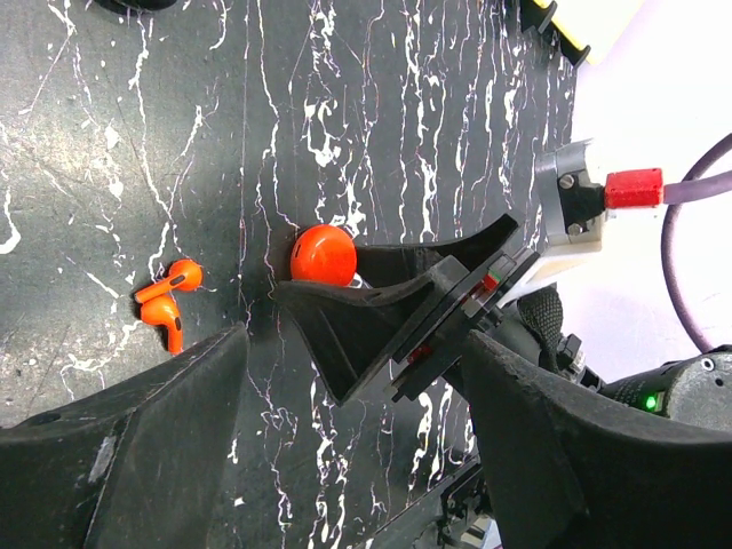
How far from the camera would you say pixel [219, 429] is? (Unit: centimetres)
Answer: 11.6cm
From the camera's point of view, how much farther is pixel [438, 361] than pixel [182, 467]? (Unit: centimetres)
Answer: 12.5cm
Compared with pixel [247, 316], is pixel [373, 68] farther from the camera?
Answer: yes
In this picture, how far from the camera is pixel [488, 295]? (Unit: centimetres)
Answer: 19.6cm
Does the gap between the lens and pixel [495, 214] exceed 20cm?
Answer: yes
